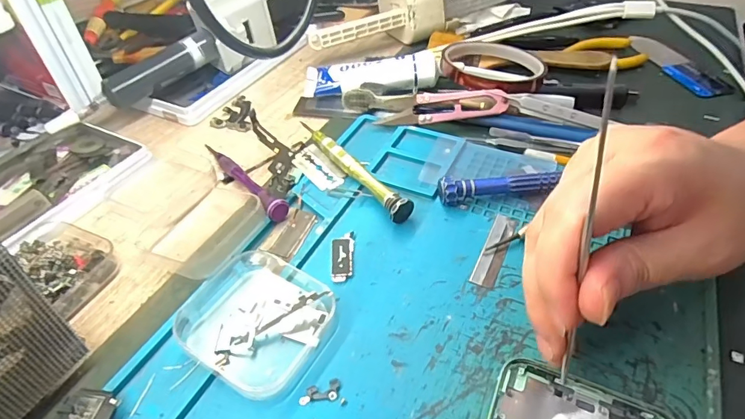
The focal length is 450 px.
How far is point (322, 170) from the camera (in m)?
0.312
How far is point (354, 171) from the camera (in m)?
0.298
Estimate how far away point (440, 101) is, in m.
0.337
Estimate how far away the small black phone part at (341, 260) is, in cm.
26.0
